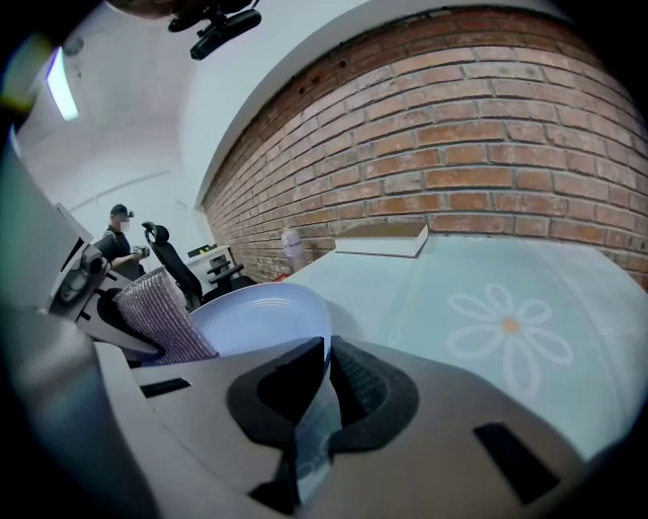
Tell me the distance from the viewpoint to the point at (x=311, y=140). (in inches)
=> 19.7
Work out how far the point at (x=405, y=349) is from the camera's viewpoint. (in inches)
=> 5.0
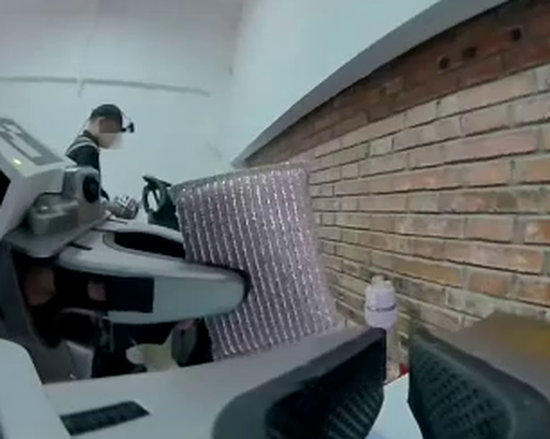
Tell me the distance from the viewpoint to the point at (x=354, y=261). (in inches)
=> 36.2
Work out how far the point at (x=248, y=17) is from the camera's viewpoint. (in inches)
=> 85.8
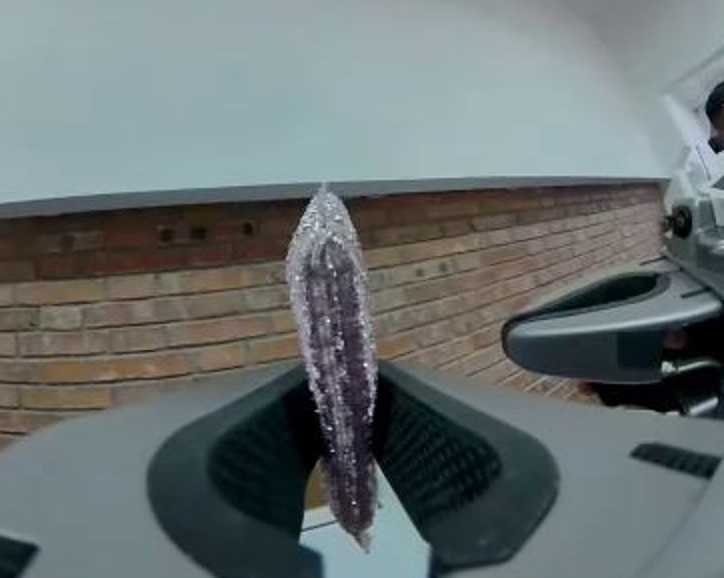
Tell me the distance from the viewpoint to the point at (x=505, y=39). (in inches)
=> 44.3
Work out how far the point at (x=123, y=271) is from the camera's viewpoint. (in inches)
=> 22.8
